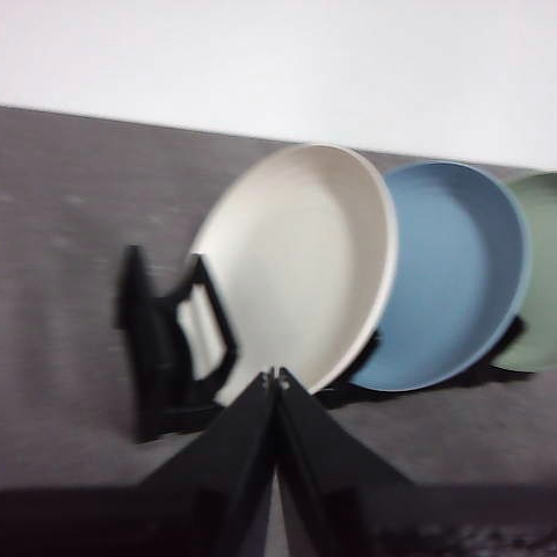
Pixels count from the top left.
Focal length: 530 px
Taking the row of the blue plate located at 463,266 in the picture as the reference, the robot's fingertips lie below it.
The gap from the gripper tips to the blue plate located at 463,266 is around 13.2 in.
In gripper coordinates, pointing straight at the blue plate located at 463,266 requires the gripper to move down.
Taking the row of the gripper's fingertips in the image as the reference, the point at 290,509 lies below it.
